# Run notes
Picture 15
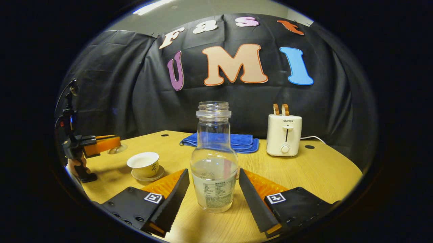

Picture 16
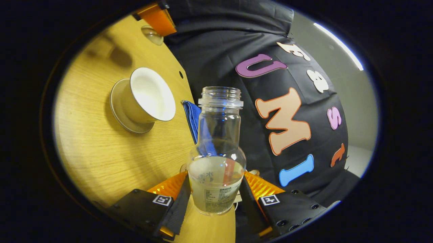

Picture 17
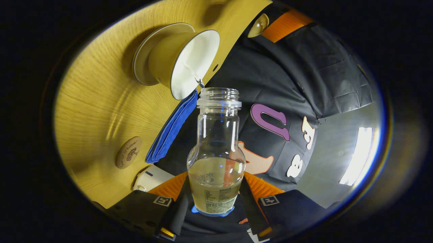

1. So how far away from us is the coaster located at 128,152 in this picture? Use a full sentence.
The coaster located at 128,152 appears at a camera distance of 0.170 m.
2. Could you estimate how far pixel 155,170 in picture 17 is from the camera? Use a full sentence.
Relative to the camera, pixel 155,170 in picture 17 sits at a depth of 0.362 m.
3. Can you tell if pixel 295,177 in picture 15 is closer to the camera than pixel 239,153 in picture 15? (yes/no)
yes
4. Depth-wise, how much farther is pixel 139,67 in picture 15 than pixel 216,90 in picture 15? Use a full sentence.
Measured from the camera, pixel 139,67 in picture 15 sits behind pixel 216,90 in picture 15 by 0.248 m.
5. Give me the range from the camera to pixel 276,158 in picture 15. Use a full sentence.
Pixel 276,158 in picture 15 sits 0.315 m from the camera.
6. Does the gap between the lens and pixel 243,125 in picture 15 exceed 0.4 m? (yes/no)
yes
